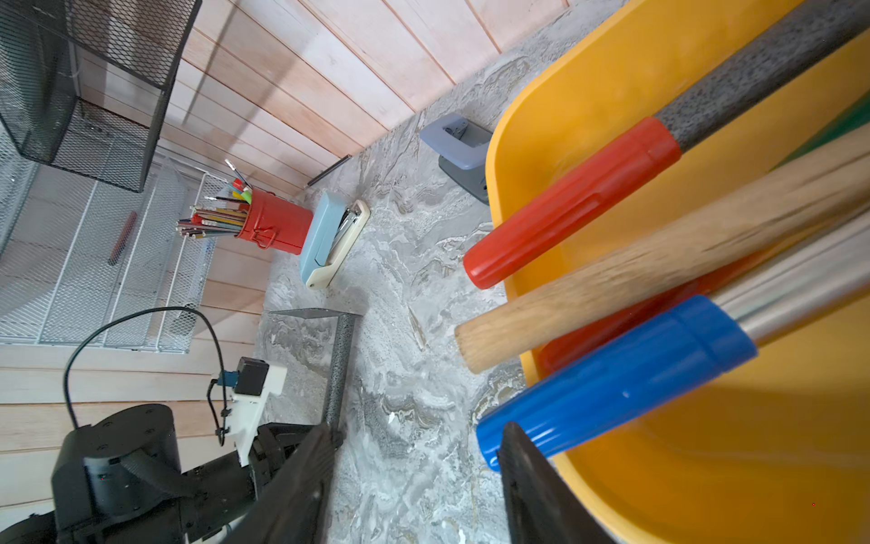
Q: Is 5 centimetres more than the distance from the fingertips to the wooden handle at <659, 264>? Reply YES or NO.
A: NO.
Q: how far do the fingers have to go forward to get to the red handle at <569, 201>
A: Roughly 8.6 centimetres ahead of the tips.
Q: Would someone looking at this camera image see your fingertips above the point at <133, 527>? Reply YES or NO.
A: YES.
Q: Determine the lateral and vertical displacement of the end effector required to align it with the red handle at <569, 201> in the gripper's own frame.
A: It's 7.4 centimetres right and 4.8 centimetres up in the gripper's frame.
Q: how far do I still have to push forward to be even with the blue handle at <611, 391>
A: About 2.4 centimetres.
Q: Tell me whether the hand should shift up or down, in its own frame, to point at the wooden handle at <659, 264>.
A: Move the gripper up.
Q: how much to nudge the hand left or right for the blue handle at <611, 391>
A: Just about 7.5 centimetres right.
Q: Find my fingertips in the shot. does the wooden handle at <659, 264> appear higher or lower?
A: The wooden handle at <659, 264> is higher in the shot.
